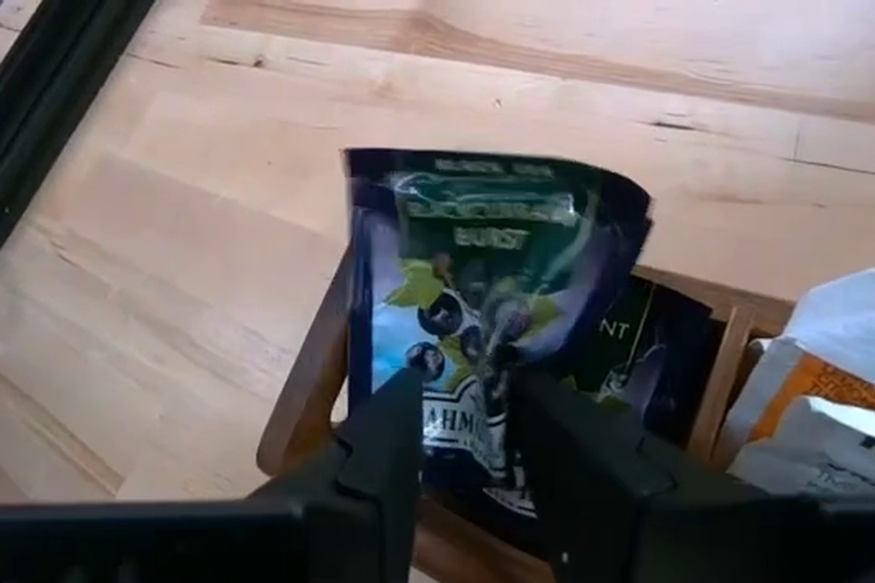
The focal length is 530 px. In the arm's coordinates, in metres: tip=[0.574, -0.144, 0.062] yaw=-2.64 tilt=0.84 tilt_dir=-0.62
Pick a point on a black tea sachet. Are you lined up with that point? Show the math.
Black tea sachet: pixel (486, 312)
Going straight down, the gripper lands at: (474, 388)
Offset right in the picture ≈ 0.007 m
Offset up in the picture ≈ 0.011 m
Picture right, in the arm's axes = (cos(yaw), sin(yaw)) = (cos(-2.64), sin(-2.64)) = (-0.877, -0.481)
Picture up, in the arm's axes = (-sin(yaw), cos(yaw)) = (0.481, -0.877)
Move = offset right · picture right + offset up · picture up = 0.007 · (-0.877, -0.481) + 0.011 · (0.481, -0.877) = (-0.001, -0.013) m
Goal = tip + move = (0.574, -0.144) + (-0.001, -0.013) = (0.573, -0.157) m
Length of the move = √((-0.001)² + (-0.013)²) = 0.013 m
Lined up (within 0.02 m)? 0.013 < 0.02, so yes
